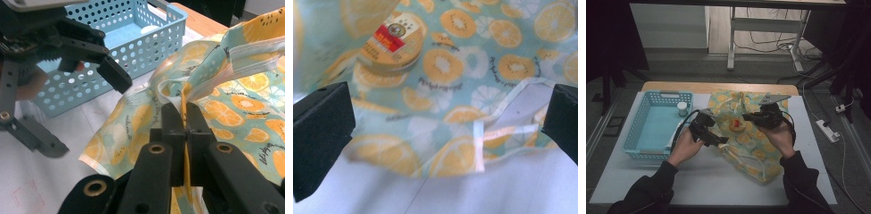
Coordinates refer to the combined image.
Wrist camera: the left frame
The distance between the camera and the spot at (x=94, y=17) comes out to 46 cm.
In this image, the depth of the fruit-print cloth @ (x=258, y=107) is roughly 25 cm.
Measured from the camera, the spot at (x=67, y=153) is 28 cm away.
